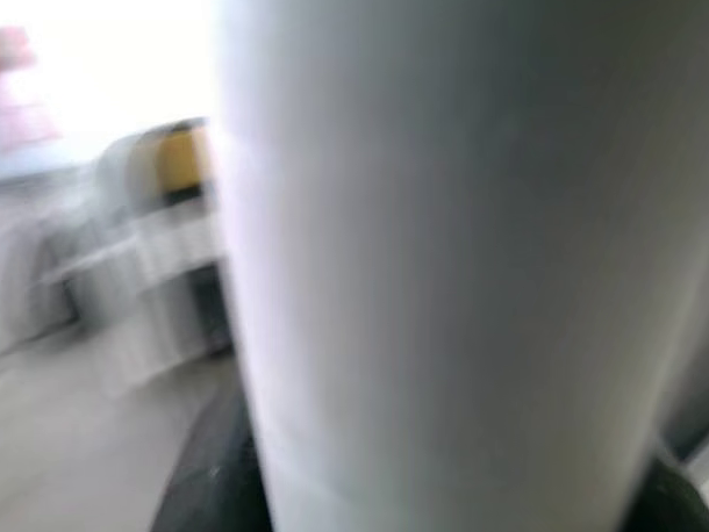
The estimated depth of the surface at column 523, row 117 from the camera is 48 mm.
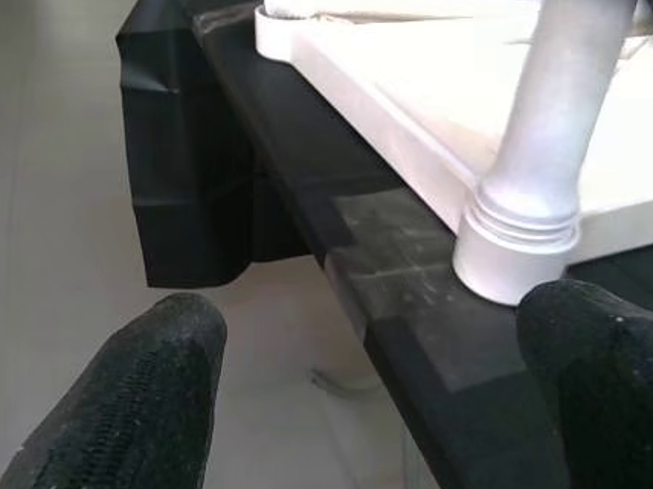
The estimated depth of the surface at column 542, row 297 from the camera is 98 mm.
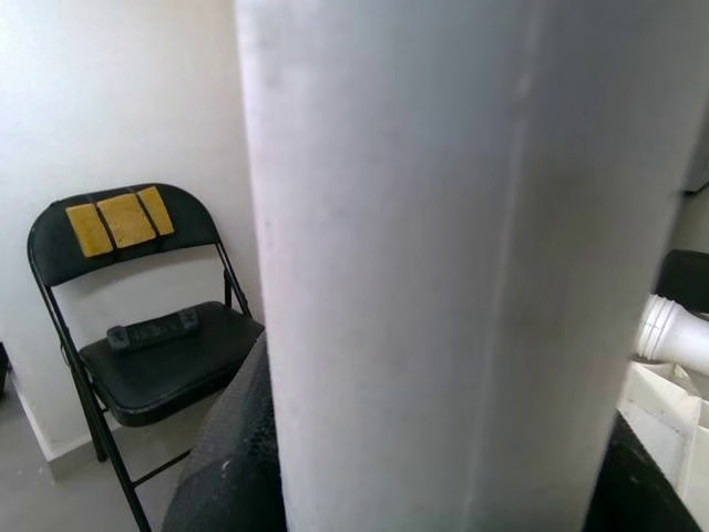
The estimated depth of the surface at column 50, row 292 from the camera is 923 mm.
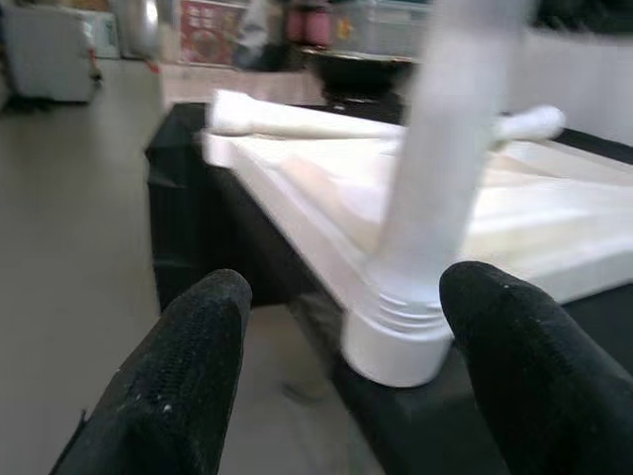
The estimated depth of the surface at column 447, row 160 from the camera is 156 mm.
